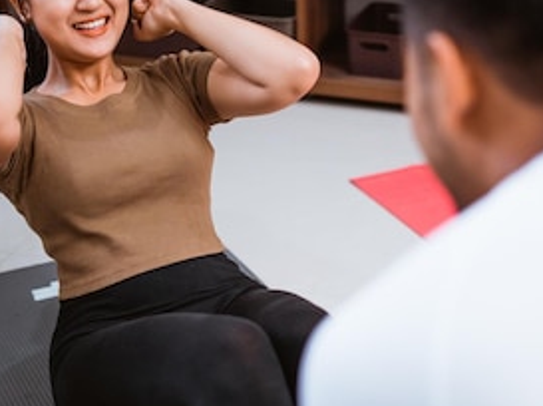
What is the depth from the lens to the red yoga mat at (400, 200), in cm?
262.1
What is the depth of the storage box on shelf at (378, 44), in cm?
310.9
